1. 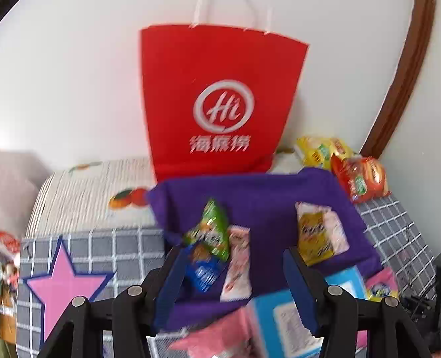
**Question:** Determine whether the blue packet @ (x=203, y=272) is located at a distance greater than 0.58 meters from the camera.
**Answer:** no

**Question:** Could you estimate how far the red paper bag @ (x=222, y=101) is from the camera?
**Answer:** 0.267 meters

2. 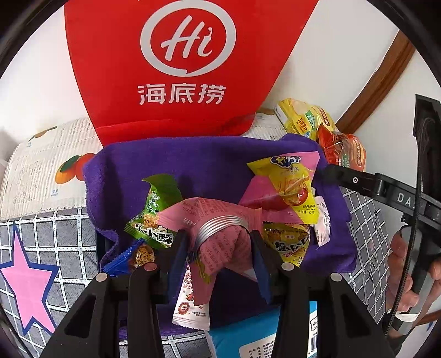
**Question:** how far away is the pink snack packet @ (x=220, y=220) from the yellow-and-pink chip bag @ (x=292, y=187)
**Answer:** 0.105 meters

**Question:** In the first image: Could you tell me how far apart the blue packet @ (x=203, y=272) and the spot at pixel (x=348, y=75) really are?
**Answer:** 0.541 meters

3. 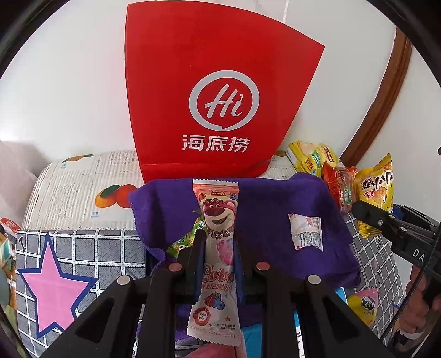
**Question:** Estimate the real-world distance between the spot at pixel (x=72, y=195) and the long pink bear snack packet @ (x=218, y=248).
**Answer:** 0.293 meters

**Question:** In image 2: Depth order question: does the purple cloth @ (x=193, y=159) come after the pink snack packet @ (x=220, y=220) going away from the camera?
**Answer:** yes

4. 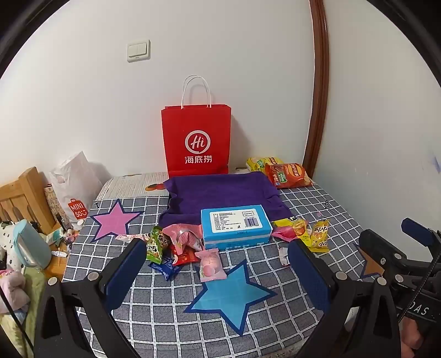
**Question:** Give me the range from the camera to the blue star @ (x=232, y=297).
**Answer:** 0.271 meters

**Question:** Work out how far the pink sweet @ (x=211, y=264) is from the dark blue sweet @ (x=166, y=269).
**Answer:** 0.093 meters

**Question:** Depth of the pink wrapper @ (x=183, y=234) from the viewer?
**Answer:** 0.337 meters

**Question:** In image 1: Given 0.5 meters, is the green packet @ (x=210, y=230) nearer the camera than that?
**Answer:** yes

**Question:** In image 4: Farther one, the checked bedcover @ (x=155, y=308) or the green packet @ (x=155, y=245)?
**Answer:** the green packet

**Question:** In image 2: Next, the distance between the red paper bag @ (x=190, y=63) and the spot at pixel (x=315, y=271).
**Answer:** 0.288 meters

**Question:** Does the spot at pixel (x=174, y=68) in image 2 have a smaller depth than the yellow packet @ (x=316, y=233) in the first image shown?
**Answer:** yes

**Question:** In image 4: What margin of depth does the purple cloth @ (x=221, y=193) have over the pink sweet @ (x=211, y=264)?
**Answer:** 0.236 meters

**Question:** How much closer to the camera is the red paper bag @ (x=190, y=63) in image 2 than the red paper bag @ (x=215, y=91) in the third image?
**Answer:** 0.038 meters

